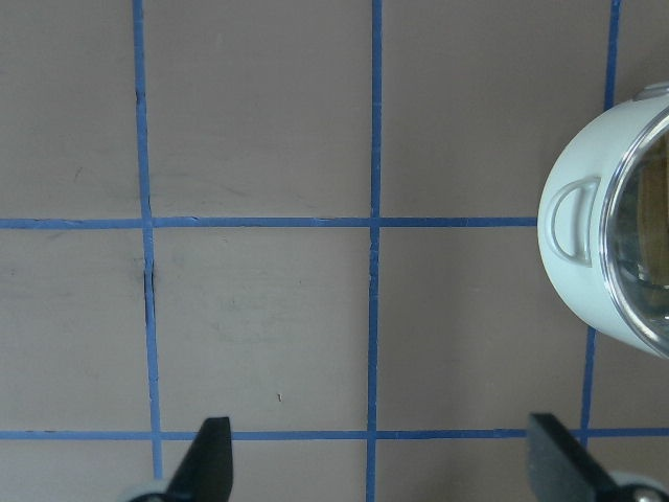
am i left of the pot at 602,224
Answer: Yes
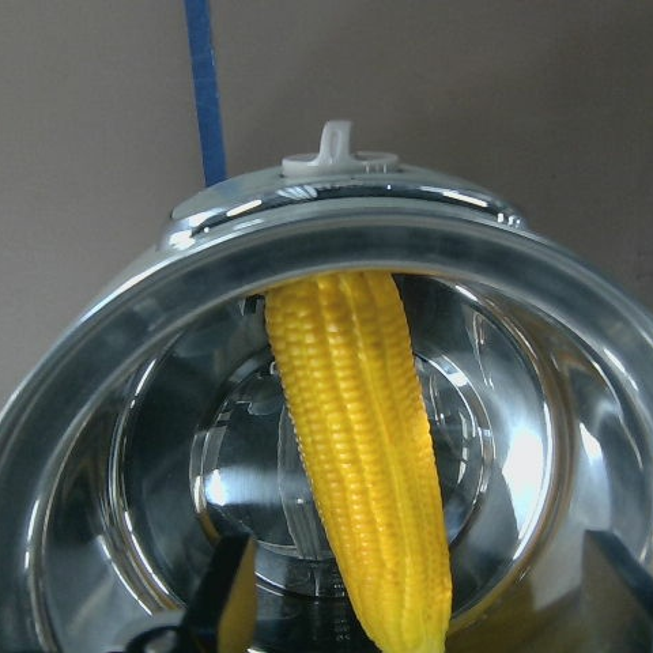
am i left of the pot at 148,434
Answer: No
